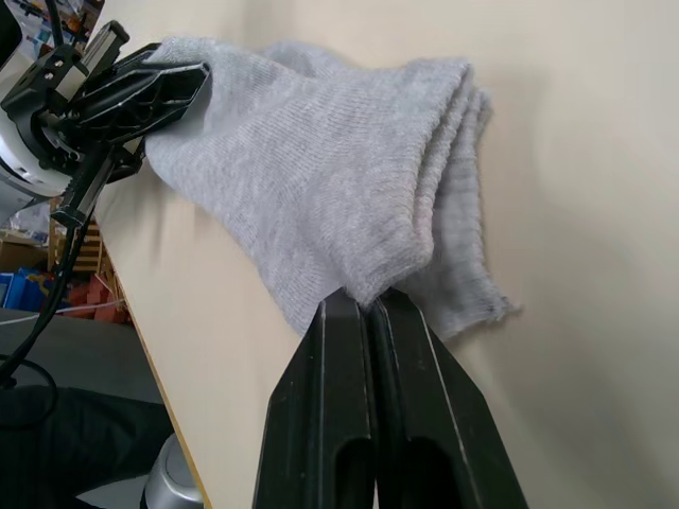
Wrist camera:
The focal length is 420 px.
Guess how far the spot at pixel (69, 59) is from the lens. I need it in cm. Depth: 19.5 centimetres.
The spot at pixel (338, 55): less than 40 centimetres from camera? yes
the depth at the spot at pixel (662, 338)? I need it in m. Maybe 0.087 metres.
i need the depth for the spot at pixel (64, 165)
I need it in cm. Depth: 21.1 centimetres.
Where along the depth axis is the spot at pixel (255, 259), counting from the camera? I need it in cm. Depth: 14.6 centimetres.
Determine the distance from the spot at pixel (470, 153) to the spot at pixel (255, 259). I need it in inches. Best guess: 3.1 inches.
